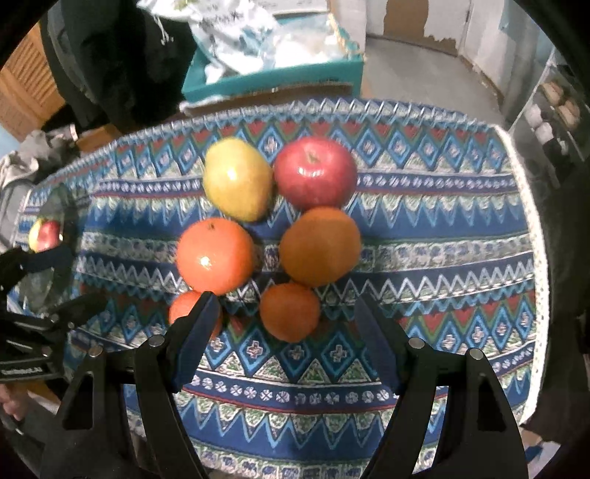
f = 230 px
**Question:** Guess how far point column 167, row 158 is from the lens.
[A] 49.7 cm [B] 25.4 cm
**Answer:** B

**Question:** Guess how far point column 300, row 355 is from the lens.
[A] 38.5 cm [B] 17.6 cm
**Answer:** B

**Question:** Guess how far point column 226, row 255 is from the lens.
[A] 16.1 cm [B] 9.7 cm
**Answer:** A

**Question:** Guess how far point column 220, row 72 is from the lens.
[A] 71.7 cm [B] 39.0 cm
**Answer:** B

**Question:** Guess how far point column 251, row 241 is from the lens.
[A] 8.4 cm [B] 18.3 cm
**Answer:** B

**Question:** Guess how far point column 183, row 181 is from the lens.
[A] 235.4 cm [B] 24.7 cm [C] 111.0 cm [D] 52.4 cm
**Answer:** B

